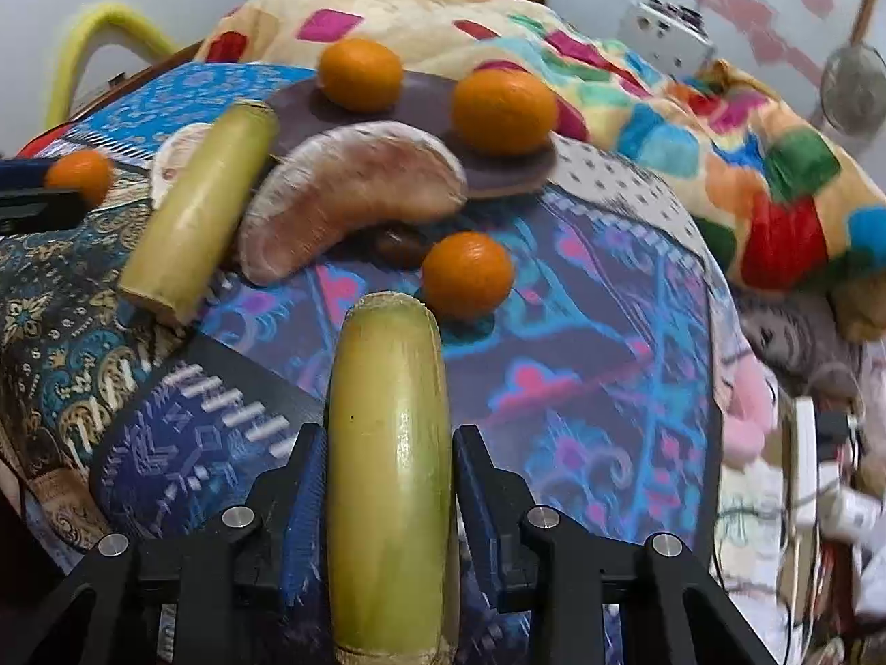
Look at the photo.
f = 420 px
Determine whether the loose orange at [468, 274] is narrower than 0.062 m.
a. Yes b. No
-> a
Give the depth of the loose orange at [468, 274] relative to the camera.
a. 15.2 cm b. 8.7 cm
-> a
